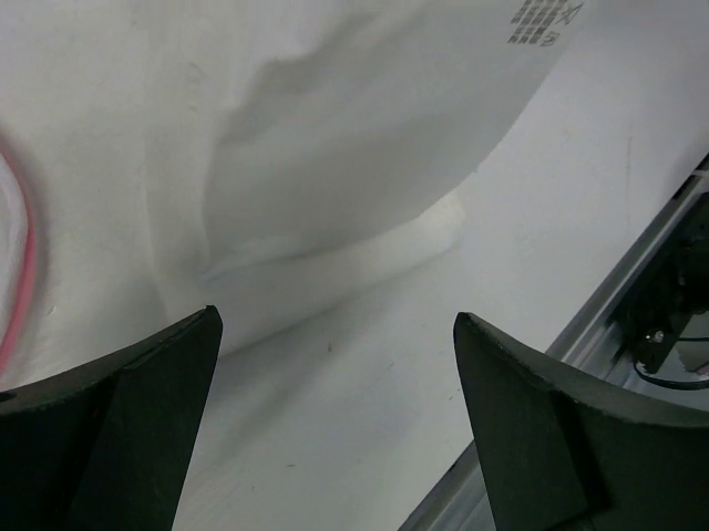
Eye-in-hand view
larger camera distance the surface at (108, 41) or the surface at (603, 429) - the surface at (108, 41)
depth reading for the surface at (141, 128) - 18 centimeters
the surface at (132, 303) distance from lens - 18 centimeters
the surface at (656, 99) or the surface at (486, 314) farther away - the surface at (656, 99)
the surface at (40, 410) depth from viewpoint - 7 centimeters
